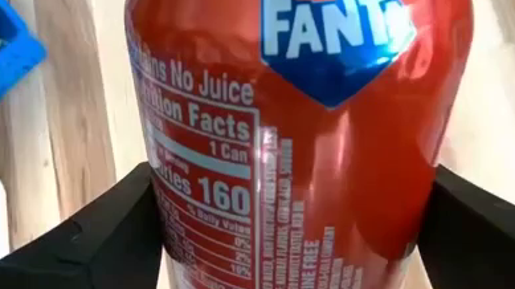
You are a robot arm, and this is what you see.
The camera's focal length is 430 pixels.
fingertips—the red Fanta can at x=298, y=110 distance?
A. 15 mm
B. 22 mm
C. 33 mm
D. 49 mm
D. 49 mm
